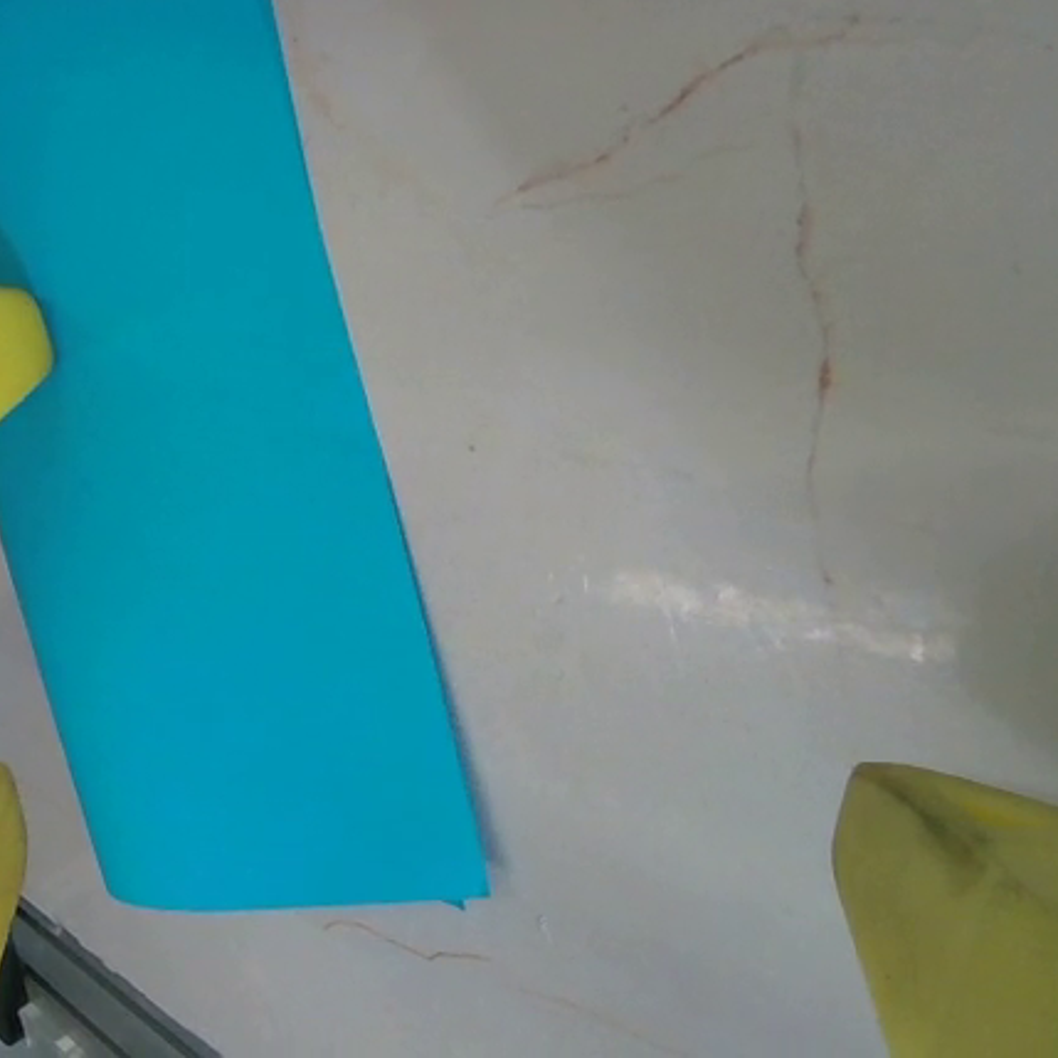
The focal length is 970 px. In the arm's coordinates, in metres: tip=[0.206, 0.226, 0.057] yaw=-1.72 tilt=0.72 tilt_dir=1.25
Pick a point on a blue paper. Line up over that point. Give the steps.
Blue paper: pixel (67, 35)
Where the gripper would land: (663, 632)
Gap right in the image: about -0.111 m
Gap up in the image: about 0.076 m
Image right, in the arm's axes = (cos(yaw), sin(yaw)) = (cos(-1.72), sin(-1.72)) = (-0.149, -0.989)
Image up, in the arm's axes = (-sin(yaw), cos(yaw)) = (0.989, -0.149)
Move = gap right * image right + gap up * image up = -0.111 * (-0.149, -0.989) + 0.076 * (0.989, -0.149) = (0.092, 0.098) m
Goal = tip + move = (0.206, 0.226) + (0.092, 0.098) = (0.298, 0.324) m
Distance to move = sqrt(0.092^2 + 0.098^2) = 0.134 m
Lined up to begin with (within 0.02 m)? 0.134 >= 0.02, so no
